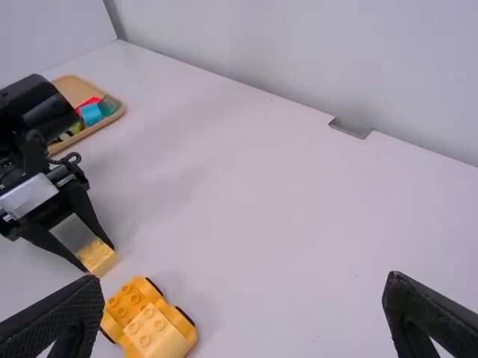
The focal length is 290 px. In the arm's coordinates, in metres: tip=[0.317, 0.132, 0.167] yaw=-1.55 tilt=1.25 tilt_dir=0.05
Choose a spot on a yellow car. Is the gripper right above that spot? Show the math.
Yellow car: pixel (150, 327)
Spot straight below the gripper: below the image
Offset right in the image ≈ -0.095 m
Offset up in the image ≈ 0.048 m
Image right, in the arm's axes = (cos(yaw), sin(yaw)) = (cos(-1.55), sin(-1.55)) = (0.021, -1.000)
Image up, in the arm's axes = (-sin(yaw), cos(yaw)) = (1.000, 0.021)
Move = offset right × image right + offset up × image up = -0.095 × (0.021, -1.000) + 0.048 × (1.000, 0.021) = (0.046, 0.096) m
Goal = tip + move = (0.317, 0.132) + (0.046, 0.096) = (0.363, 0.228) m
Distance to move = √(0.046² + 0.096²) = 0.106 m
Lined up (within 0.02 m)? 0.106 ≥ 0.02, so no
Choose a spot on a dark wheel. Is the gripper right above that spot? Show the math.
Dark wheel: pixel (178, 309)
Spot straight below the gripper: below the image
Offset right in the image ≈ -0.078 m
Offset up in the image ≈ 0.070 m
Image right, in the arm's axes = (cos(yaw), sin(yaw)) = (cos(-1.55), sin(-1.55)) = (0.021, -1.000)
Image up, in the arm's axes = (-sin(yaw), cos(yaw)) = (1.000, 0.021)
Move = offset right × image right + offset up × image up = -0.078 × (0.021, -1.000) + 0.070 × (1.000, 0.021) = (0.068, 0.079) m
Goal = tip + move = (0.317, 0.132) + (0.068, 0.079) = (0.385, 0.211) m
Distance to move = √(0.068² + 0.079²) = 0.104 m
Lined up (within 0.02 m)? 0.104 ≥ 0.02, so no
